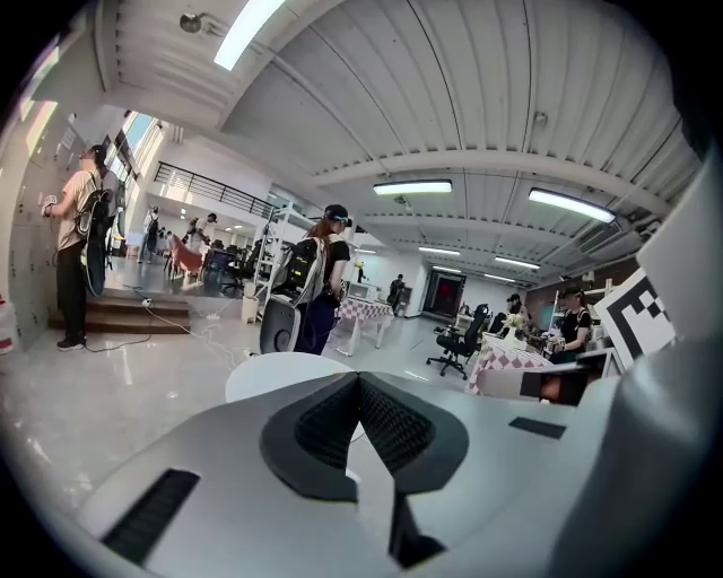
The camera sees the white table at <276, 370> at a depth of 0.57 meters.
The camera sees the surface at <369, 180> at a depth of 2.71 meters.
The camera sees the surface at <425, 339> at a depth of 3.91 meters.
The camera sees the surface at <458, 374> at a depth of 2.19 meters.
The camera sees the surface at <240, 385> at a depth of 0.42 meters.
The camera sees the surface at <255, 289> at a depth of 2.63 meters.
